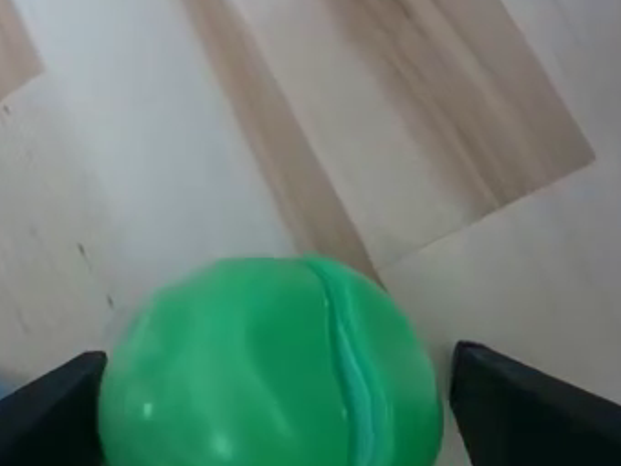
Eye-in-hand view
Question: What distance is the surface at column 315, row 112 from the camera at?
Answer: 5 inches.

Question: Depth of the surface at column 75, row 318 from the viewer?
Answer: 5 inches.

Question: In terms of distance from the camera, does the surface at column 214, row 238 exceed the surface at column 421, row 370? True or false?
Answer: True.

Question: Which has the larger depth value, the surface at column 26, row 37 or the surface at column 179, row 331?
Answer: The surface at column 26, row 37.

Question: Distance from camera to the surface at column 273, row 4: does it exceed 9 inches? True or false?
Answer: False.

